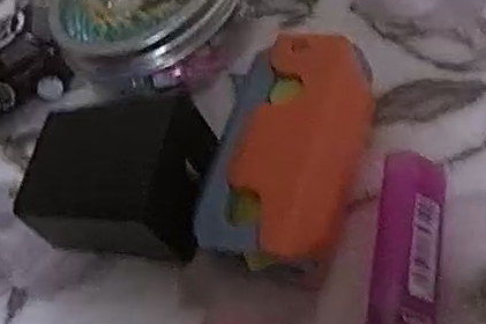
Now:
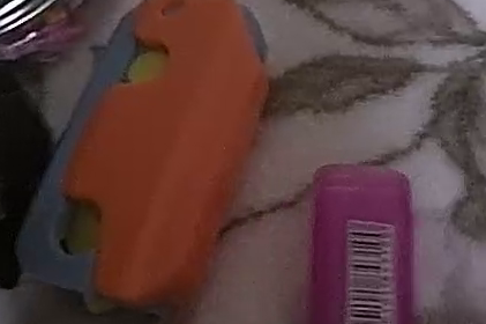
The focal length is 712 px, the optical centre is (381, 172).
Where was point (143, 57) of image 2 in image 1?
[281, 84]
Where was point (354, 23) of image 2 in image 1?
[436, 54]
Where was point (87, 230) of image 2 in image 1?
[248, 210]
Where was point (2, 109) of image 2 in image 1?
[177, 124]
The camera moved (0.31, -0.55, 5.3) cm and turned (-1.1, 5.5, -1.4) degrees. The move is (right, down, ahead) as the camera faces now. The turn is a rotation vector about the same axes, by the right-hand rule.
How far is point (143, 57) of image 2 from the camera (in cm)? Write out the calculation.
Same point in image 1: (281, 84)
Lens distortion: too large to triangulate
Depth ≈ 14.4 cm
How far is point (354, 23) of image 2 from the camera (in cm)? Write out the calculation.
Same point in image 1: (436, 54)
Lens distortion: small
Corrected for the turn = (436, 54) rotated by (1.1, -5.5, 1.4) degrees = (371, 41)
Disparity in y = 41 − 23 = 18 px
Pixels from centre = 41 − 172 = -131 px
Depth = (focal length × move down − pixels from centre × move ahead) ÷ disparity = (712 × (-0.55) − (-131) × 5.3) ÷ 18 = (-391.6 − (-694.3)) ÷ 18 = 302.7 ÷ 18 = 16.8 cm
